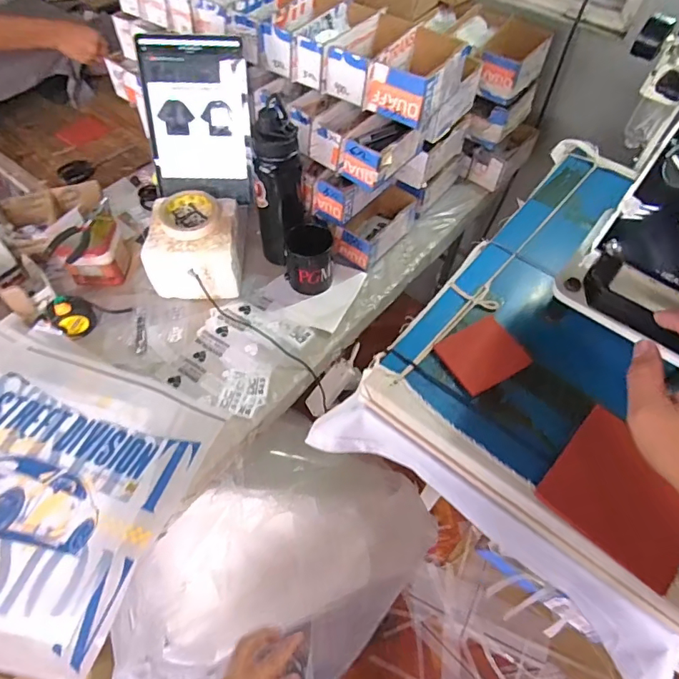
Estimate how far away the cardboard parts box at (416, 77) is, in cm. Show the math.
Opposite edges: (435, 31), (399, 122)
True span ≈ 15.5 cm
Span in the image = sqrt((435 - 399)^2 + (122 - 31)^2) = 98 px
Focal length ≈ 470 px
Depth = focal length * true span / span in the image = 470 * 15.5 / 98 = 74.3 cm
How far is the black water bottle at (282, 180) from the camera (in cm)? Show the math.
Opposite edges: (272, 94), (283, 265)
True span ≈ 27.7 cm
Span in the image = sqrt((283 - 272)^2 + (265 - 94)^2) = 171 px
Depth = focal length * true span / span in the image = 470 * 27.7 / 171 = 76.1 cm
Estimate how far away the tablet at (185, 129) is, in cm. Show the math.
Opposite edges: (189, 34), (199, 190)
True span ≈ 25.2 cm
Span in the image = sqrt((199 - 189)^2 + (190 - 34)^2) = 156 px
Depth = focal length * true span / span in the image = 470 * 25.2 / 156 = 75.9 cm
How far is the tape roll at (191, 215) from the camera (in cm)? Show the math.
Opposite edges: (156, 215), (219, 215)
True span ≈ 10.3 cm
Span in the image = 219 - 156 = 63 px
Depth = focal length * true span / span in the image = 470 * 10.3 / 63 = 76.8 cm
